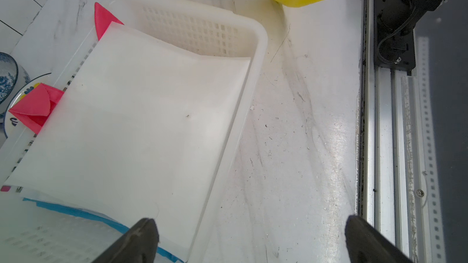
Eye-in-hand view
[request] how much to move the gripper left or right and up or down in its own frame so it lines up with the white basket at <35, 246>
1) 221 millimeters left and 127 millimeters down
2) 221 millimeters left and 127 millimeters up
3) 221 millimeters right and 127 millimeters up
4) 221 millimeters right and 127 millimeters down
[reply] 1)
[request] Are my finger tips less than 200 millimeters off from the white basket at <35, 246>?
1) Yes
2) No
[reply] 2)
